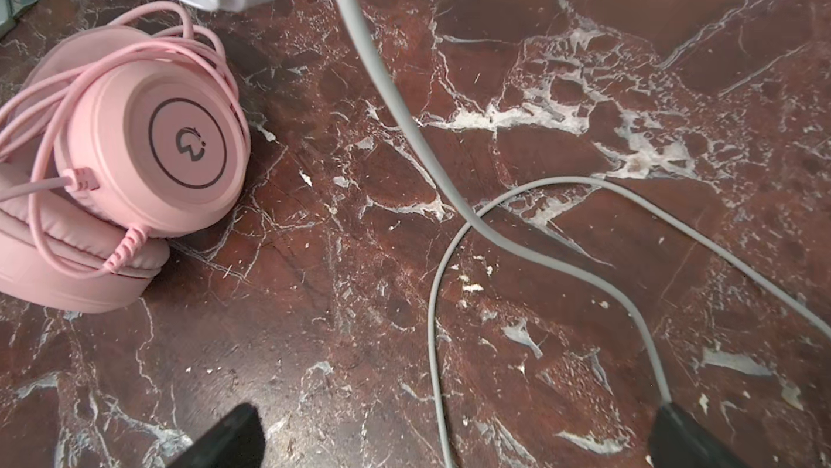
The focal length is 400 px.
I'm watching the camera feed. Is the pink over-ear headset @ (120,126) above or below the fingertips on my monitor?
above
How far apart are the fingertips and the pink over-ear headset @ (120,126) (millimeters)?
219
